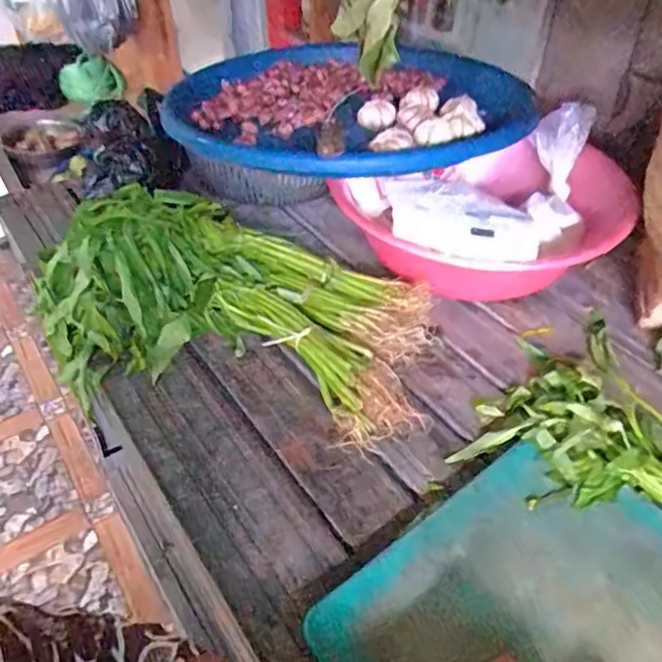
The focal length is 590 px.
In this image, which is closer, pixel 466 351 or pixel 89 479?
pixel 466 351

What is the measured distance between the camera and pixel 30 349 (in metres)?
1.918

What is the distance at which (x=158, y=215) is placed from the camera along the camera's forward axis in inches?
26.69

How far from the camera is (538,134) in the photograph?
2.612ft

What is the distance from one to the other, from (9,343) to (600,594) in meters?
2.006

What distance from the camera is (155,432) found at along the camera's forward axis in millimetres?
573

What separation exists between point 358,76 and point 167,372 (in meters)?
0.611

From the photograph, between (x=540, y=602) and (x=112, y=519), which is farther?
(x=112, y=519)

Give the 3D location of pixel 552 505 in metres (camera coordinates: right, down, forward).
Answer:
(0.189, 0.148, 0.500)

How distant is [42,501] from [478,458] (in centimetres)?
138.0

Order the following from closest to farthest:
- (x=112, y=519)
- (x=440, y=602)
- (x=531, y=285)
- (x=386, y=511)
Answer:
(x=440, y=602) < (x=386, y=511) < (x=531, y=285) < (x=112, y=519)

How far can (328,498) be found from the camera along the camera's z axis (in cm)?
51.4

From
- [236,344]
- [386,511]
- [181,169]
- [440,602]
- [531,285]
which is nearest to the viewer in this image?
[440,602]

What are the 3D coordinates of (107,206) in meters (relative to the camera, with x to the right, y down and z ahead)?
(-0.253, -0.141, 0.665)

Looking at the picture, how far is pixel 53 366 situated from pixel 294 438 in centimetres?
159.9

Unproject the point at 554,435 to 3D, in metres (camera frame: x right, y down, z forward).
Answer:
(0.210, 0.098, 0.551)

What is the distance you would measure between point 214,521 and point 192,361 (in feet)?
0.625

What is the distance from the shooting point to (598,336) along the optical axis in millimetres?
678

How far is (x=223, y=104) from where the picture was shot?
0.884 m

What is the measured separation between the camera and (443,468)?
54.8cm

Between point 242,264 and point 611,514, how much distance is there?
45.7cm

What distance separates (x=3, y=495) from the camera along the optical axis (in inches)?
61.82

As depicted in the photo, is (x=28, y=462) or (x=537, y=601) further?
(x=28, y=462)
